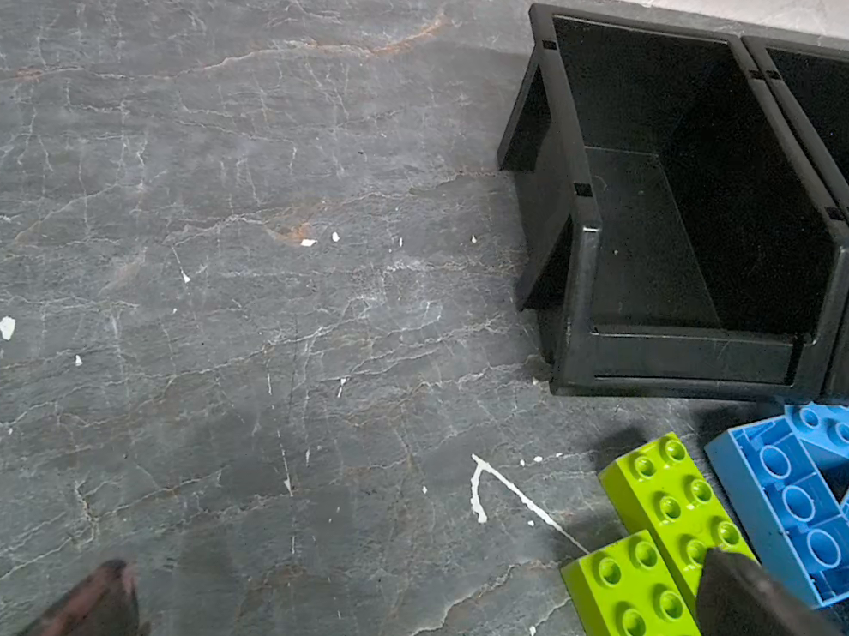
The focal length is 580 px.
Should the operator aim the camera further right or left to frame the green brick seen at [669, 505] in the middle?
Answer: right
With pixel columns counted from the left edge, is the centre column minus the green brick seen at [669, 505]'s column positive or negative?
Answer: negative
